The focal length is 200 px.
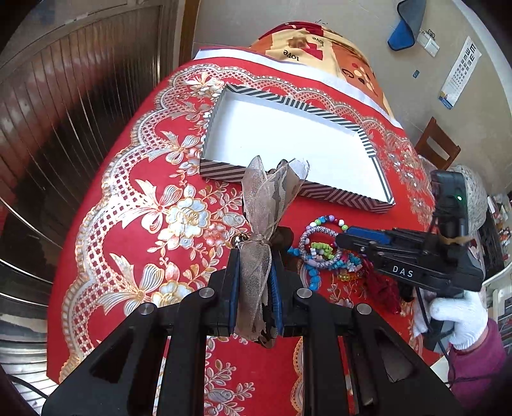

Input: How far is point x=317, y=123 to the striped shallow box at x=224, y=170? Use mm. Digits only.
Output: 286
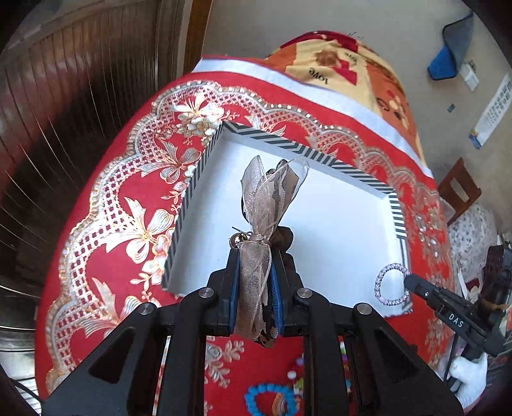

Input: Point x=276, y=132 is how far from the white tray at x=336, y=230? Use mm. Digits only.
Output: 184
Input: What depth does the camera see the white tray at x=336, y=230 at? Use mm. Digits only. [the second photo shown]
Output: 262
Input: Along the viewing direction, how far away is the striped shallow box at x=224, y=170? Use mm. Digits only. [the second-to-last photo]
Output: 238
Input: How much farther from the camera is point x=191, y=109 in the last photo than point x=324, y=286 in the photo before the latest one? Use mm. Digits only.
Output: 70
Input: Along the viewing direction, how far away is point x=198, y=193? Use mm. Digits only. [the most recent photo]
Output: 217
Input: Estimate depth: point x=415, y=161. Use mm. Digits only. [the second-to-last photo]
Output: 487
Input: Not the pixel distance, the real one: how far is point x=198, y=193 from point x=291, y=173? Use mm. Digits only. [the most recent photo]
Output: 131
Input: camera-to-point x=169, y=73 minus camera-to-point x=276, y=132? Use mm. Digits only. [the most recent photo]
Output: 180
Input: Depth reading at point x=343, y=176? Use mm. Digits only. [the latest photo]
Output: 305
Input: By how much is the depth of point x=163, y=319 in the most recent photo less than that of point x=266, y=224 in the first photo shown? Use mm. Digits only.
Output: 49
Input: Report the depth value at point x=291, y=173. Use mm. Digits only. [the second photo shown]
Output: 117
